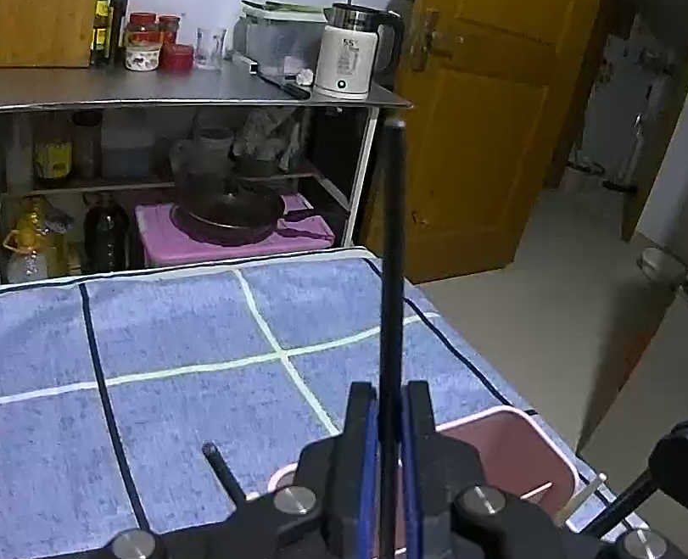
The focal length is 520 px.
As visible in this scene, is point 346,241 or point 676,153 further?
point 676,153

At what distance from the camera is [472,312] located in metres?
1.857

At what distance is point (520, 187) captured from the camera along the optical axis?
1964 millimetres

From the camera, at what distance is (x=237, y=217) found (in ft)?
4.506

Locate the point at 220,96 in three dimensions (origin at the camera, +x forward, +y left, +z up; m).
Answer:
(1.137, 0.291, 0.421)

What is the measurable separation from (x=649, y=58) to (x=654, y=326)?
7.721 ft

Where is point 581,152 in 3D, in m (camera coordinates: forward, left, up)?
(3.337, -1.667, 0.895)

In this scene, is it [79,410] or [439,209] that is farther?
[439,209]

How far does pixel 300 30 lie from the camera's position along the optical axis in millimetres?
1319

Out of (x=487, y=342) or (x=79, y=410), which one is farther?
(x=487, y=342)

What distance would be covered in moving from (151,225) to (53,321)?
3.215 ft

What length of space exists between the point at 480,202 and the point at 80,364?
5.540 feet

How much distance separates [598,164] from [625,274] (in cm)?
138.8

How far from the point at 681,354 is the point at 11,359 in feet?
4.045

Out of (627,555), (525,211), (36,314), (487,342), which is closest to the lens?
(627,555)

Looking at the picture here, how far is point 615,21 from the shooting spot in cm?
289.7

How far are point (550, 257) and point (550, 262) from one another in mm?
70

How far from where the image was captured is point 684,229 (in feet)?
8.227

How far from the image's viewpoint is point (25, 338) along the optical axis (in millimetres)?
421

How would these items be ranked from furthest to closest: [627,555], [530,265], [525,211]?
1. [530,265]
2. [525,211]
3. [627,555]

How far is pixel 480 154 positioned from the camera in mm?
1750

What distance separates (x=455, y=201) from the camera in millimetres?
1819

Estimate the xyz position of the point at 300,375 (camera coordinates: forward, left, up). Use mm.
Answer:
(466, 40, -86)
